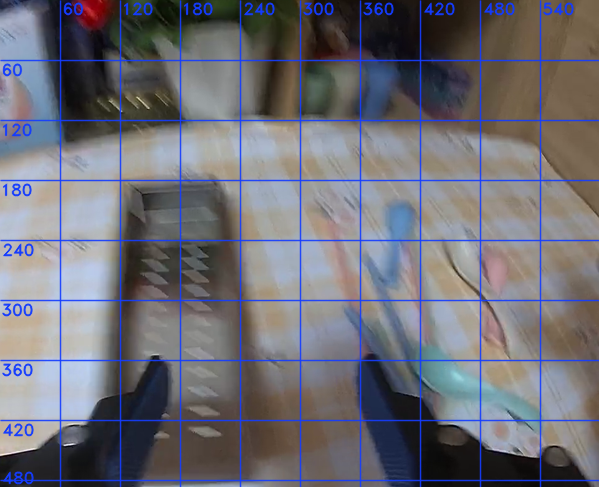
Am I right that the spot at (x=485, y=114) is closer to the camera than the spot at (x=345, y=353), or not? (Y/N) N
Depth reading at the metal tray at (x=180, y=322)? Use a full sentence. The range from the camera to the metal tray at (x=180, y=322) is 30.1 centimeters.
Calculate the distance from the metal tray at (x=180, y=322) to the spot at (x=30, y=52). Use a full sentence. The straight-line distance between the metal tray at (x=180, y=322) and the spot at (x=30, y=52) is 46.7 centimeters.
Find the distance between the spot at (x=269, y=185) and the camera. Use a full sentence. The distance from the camera to the spot at (x=269, y=185) is 45.1 centimeters.
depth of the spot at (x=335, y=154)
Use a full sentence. The distance between the lens and the spot at (x=335, y=154) is 52.7 centimeters.
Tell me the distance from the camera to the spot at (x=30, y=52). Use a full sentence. In camera coordinates, the spot at (x=30, y=52) has a depth of 40.8 centimeters.
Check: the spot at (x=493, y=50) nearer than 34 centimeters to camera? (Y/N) N
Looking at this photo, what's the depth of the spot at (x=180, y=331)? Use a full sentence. In camera coordinates, the spot at (x=180, y=331) has a depth of 29.5 centimeters.
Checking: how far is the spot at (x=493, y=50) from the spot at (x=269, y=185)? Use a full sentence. As the crow flies, the spot at (x=493, y=50) to the spot at (x=269, y=185) is 54.6 centimeters.
